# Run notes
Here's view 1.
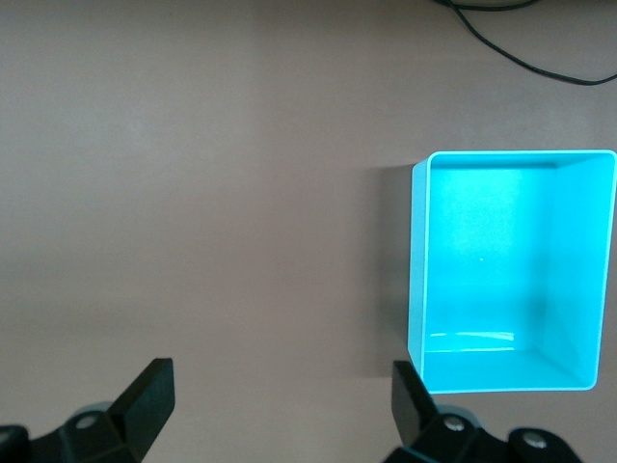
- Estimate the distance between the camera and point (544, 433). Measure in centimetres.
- Around 9.7 cm.
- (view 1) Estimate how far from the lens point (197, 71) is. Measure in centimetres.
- Close to 53.4 cm.
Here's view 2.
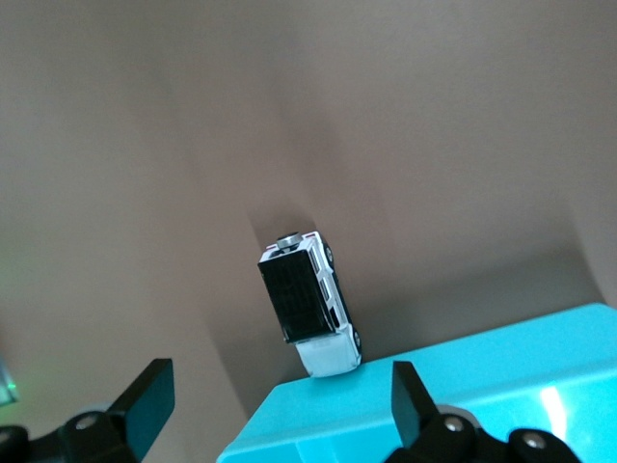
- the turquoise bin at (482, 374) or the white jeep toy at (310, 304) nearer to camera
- The turquoise bin is nearer.
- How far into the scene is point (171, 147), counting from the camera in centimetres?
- The depth is 32.2 cm.
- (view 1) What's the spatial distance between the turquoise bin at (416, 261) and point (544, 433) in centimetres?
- It's about 43.4 cm.
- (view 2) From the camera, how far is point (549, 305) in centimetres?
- The camera is 28.6 cm from point (549, 305).
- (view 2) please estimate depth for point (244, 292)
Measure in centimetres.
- I'd estimate 33.2 cm.
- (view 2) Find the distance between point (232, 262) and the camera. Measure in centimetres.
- Somewhere near 32.9 cm.
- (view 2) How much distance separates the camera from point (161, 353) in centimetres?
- Maybe 35.9 cm.
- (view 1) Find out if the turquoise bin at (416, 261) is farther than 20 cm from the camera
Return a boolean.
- True
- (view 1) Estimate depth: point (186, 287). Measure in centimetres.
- Point (186, 287) sits about 57.0 cm away.
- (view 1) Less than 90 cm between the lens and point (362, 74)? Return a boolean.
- True
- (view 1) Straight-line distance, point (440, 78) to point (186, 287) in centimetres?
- Close to 48.9 cm.
